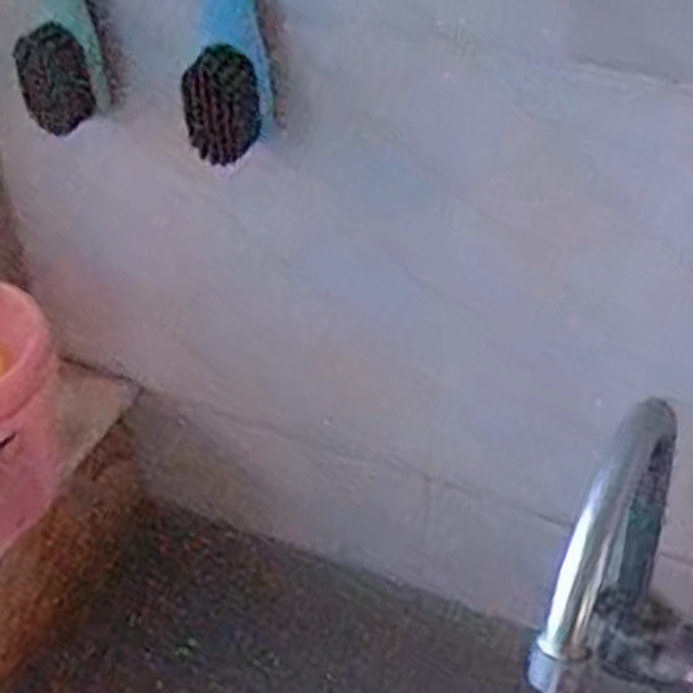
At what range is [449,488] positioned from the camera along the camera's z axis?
65.7 cm

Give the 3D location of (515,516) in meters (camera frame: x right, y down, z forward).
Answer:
(0.103, 0.104, 0.639)

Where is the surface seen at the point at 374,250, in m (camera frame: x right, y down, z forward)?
(0.017, -0.057, 0.608)

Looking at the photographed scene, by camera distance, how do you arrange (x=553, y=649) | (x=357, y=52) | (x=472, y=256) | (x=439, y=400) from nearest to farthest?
(x=553, y=649) < (x=357, y=52) < (x=472, y=256) < (x=439, y=400)

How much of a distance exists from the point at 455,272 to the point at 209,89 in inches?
6.93

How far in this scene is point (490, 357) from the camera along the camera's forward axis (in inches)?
24.50

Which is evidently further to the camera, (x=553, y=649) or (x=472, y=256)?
(x=472, y=256)

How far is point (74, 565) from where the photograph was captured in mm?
684

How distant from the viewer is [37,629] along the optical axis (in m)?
0.667

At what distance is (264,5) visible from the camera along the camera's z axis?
504 mm

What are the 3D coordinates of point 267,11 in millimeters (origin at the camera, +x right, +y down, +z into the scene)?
(-39, -166, 506)

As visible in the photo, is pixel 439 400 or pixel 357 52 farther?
pixel 439 400

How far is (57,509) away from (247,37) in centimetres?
34.0

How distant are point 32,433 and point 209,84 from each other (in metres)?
0.226

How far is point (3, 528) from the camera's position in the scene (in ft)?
1.991

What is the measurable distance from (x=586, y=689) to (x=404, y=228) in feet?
0.964

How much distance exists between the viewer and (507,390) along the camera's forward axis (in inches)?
24.62

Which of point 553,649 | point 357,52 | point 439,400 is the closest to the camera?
point 553,649

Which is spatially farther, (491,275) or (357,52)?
(491,275)

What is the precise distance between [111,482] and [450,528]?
0.228 meters

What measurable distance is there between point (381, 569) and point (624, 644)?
0.509ft

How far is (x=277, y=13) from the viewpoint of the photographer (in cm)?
50.5

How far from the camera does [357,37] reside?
1.675 feet
